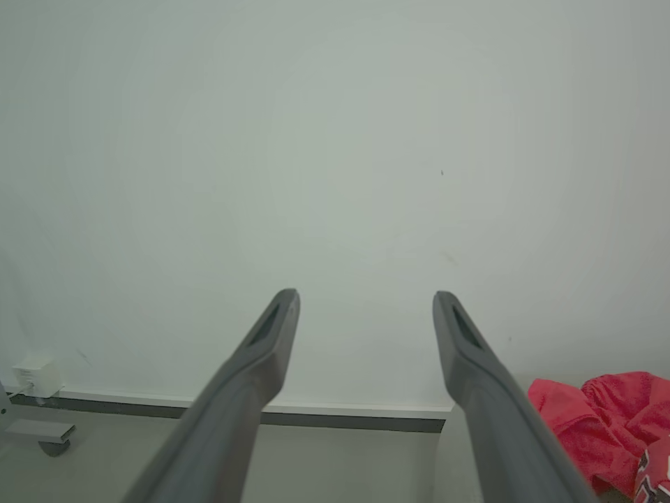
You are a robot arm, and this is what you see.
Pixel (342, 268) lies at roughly 27.1 in from the camera.
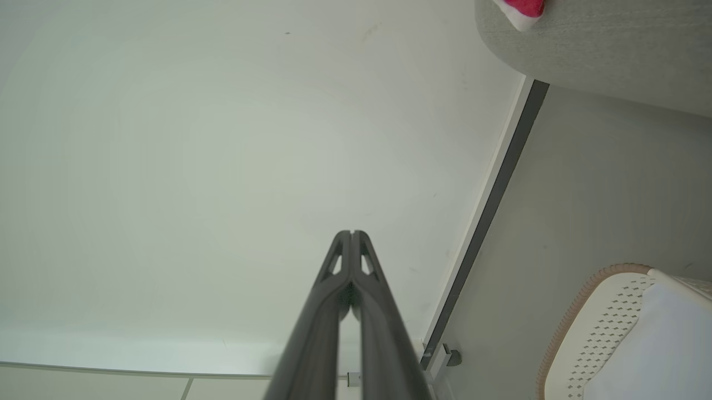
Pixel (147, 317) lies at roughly 36.5 in from the camera.
